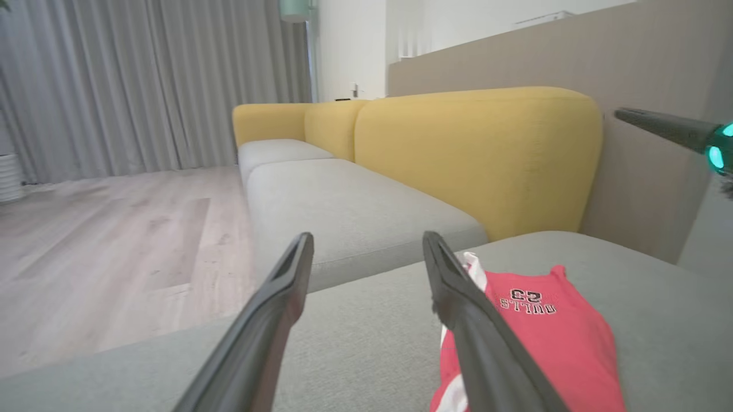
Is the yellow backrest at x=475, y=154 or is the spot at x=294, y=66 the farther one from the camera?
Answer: spot at x=294, y=66
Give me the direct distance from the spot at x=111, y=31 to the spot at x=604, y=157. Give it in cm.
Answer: 385
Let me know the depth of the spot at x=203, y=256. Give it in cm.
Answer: 126
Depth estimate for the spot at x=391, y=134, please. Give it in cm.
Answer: 122
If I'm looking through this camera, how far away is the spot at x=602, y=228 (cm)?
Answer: 80
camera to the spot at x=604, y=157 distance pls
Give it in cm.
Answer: 78
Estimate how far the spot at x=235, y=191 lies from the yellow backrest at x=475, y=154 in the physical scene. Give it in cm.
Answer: 194
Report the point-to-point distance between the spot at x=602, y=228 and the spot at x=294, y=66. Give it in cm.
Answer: 339
